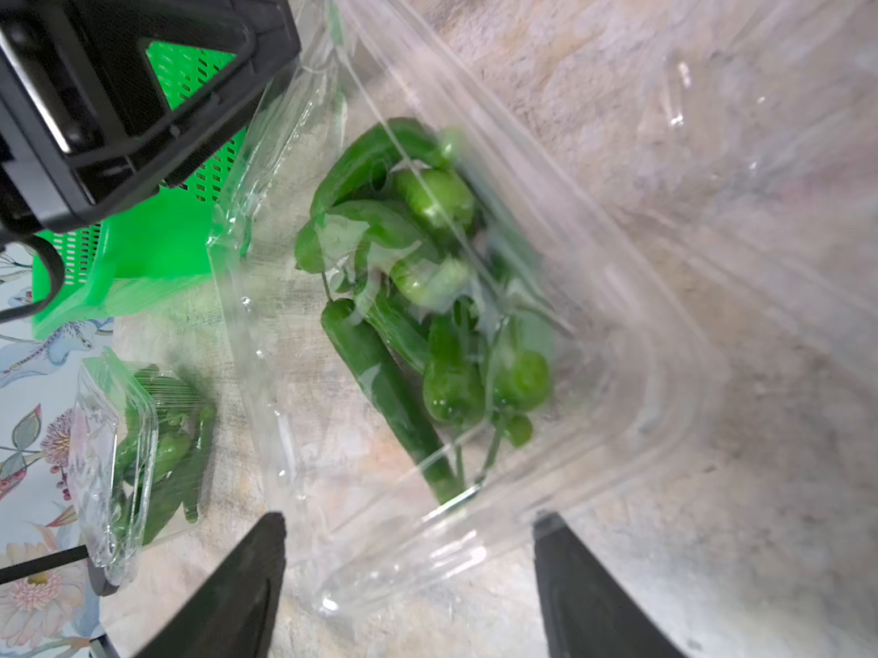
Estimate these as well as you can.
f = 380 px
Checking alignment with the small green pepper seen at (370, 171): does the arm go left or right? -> left
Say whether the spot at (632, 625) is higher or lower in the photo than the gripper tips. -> lower
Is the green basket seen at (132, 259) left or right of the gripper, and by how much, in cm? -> left by 18.8cm
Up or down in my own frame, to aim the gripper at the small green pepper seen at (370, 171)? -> up
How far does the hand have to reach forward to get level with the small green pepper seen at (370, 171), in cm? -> approximately 9.9cm
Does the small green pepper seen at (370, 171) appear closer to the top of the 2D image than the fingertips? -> yes
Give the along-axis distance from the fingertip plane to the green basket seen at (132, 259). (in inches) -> approximately 7.2in
